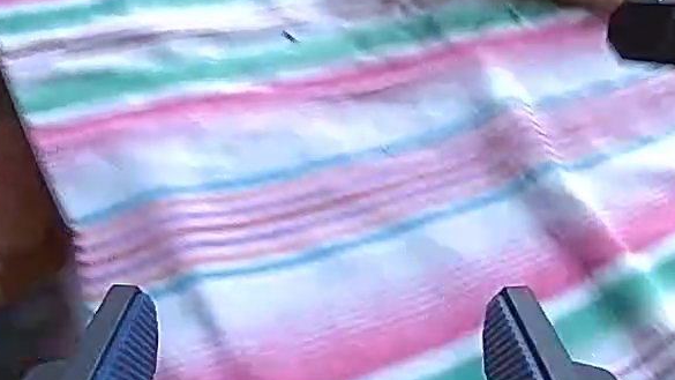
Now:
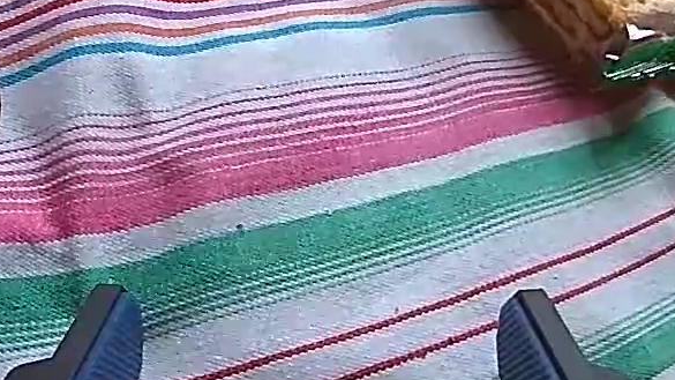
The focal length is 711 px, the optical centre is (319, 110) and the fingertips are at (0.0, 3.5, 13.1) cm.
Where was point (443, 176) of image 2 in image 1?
[452, 360]
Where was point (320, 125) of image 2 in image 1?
[352, 332]
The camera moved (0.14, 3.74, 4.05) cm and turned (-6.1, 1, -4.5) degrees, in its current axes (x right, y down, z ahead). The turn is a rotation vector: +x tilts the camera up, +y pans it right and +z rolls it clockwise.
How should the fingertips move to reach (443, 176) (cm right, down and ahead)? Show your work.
In image 1: (452, 360)
Lens distortion: too large to triangulate
Depth by eye ≈ 15.0 cm
Right of the camera = (x - centre x) * depth / focal length = (443 - 319) * 15.0 / 711 = 2.6 cm
Down from the camera = (y - centre y) * depth / focal length = (176 - 110) * 15.0 / 711 = 1.4 cm
From the fingertips = (right, down, depth) - fingertips = (2.6, 1.4, 15.0) - (0.0, 3.5, 13.1) = (2.6, -2.1, 1.9) cm
If I closed now, would that point be between the fingertips? no
